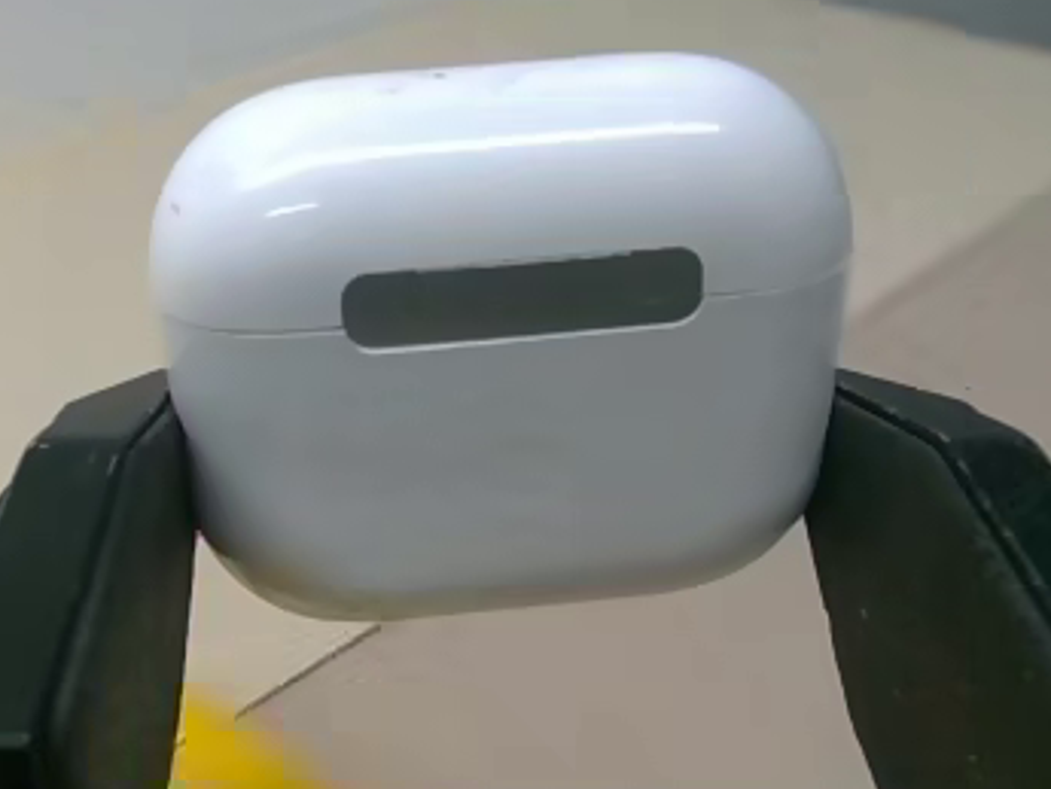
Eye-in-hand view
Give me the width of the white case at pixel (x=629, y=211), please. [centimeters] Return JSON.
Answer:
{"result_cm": 4.6}
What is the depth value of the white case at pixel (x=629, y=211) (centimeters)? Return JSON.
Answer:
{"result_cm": 7.8}
